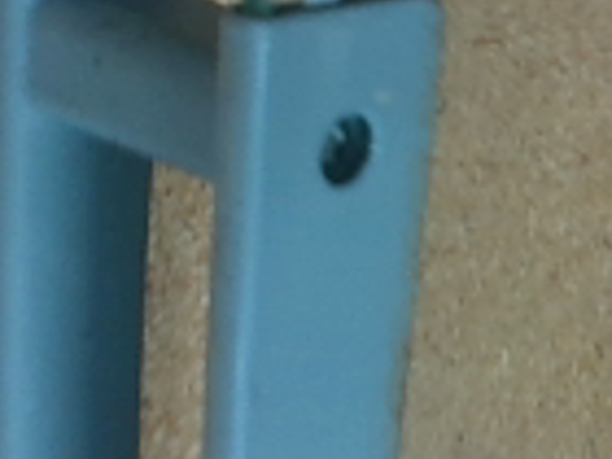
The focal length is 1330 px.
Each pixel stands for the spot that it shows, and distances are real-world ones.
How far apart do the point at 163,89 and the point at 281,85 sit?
0.016 metres

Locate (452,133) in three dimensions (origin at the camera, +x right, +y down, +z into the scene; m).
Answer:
(0.024, -0.016, 0.221)

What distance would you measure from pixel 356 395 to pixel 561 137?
0.386 ft

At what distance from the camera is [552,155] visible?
23.8cm

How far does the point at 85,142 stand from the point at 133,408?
1.49 inches

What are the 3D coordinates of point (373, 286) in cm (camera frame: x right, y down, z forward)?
(0.7, 0.5, 12.9)

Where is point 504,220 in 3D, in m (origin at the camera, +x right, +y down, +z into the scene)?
(0.035, -0.002, 0.238)

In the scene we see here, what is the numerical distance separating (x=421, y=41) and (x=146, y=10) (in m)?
0.029

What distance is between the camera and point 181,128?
0.123m

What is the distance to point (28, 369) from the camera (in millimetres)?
159

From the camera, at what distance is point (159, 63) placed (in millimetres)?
125

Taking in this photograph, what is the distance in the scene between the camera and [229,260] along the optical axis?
11.9 centimetres

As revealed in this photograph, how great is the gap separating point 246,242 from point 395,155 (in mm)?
17

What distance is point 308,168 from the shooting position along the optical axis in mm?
119

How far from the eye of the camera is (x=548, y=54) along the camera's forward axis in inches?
8.98

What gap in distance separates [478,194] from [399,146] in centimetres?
10.8

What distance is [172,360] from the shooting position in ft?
0.672

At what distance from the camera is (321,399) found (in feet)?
0.426
